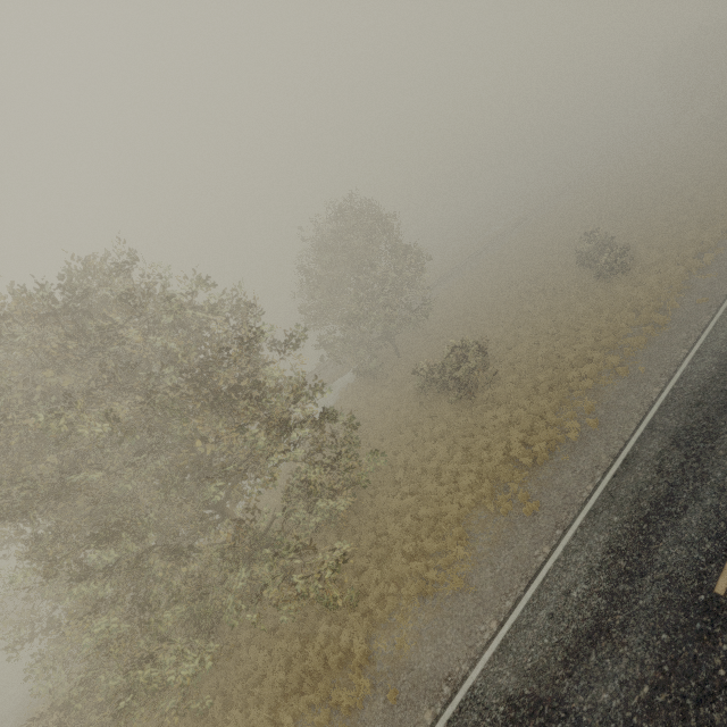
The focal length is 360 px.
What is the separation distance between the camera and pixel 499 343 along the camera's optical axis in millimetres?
25766

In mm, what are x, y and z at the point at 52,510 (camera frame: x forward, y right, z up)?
(10141, -8667, -4104)

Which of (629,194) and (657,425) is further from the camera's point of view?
(629,194)

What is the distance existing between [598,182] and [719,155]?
17.8 metres

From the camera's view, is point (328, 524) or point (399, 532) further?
point (328, 524)

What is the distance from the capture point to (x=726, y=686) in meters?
7.61

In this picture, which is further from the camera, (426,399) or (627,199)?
(627,199)

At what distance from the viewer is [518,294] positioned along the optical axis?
30984 mm

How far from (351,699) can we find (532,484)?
9.56 metres

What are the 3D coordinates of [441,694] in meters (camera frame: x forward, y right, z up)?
(10.13, 2.17, -9.23)

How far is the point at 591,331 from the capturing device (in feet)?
69.2

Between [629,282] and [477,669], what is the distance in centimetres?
2389

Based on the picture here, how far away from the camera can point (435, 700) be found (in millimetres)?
10086

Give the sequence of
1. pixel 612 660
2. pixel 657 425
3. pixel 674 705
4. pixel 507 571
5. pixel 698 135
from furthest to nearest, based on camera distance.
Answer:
pixel 698 135 → pixel 657 425 → pixel 507 571 → pixel 612 660 → pixel 674 705

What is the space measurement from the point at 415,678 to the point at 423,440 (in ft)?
37.4

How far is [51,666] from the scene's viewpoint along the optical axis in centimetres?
1323

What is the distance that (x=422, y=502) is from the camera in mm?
16625

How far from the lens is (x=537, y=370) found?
69.1ft

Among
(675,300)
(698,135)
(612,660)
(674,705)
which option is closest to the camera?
(674,705)

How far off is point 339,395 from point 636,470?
2220 cm

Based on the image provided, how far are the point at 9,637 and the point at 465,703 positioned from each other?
52.7 ft

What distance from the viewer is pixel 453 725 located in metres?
9.32
